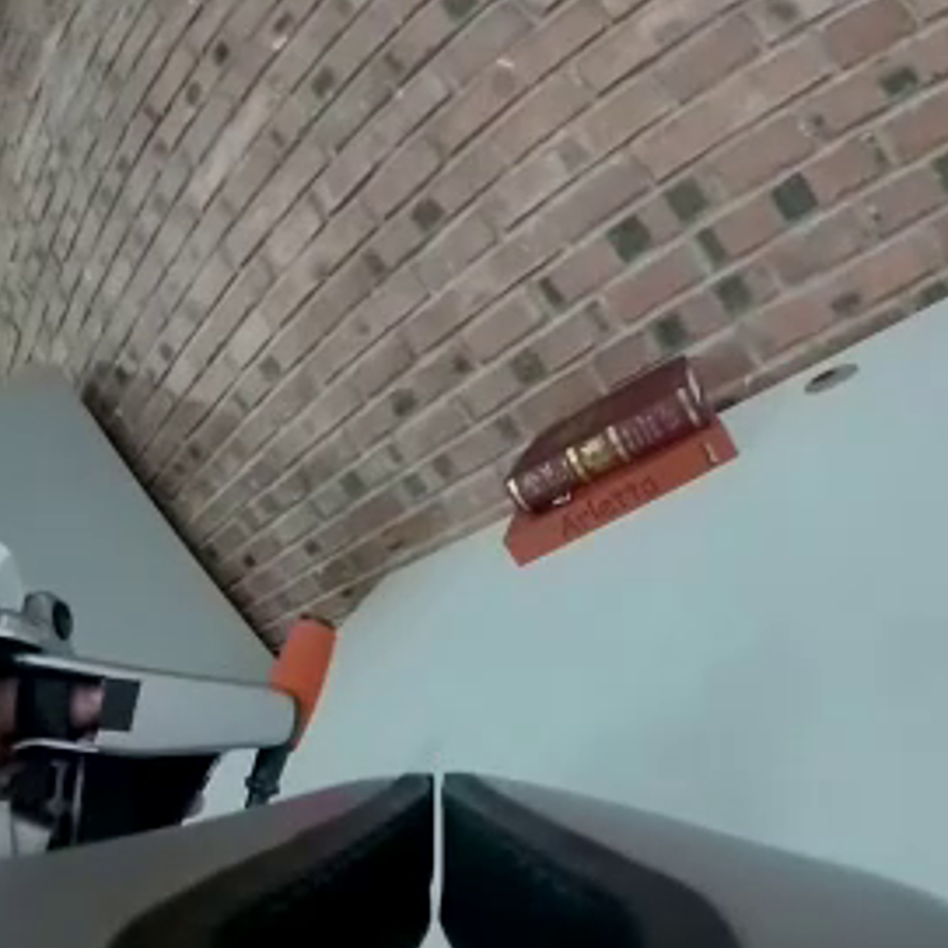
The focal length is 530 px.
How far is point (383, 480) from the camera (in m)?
0.852
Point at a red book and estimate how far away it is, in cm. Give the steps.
Position in the image: (533, 533)
Edges: (510, 545), (729, 435)
Size in the image = sqrt((729 - 510)^2 + (545 - 435)^2) = 245 px
Real size: about 24.6 cm
Distance = focal length * real size / size in the image = 530 * 24.6 / 245 = 53.2 cm
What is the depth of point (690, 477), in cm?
47.6
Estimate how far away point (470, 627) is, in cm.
52.1
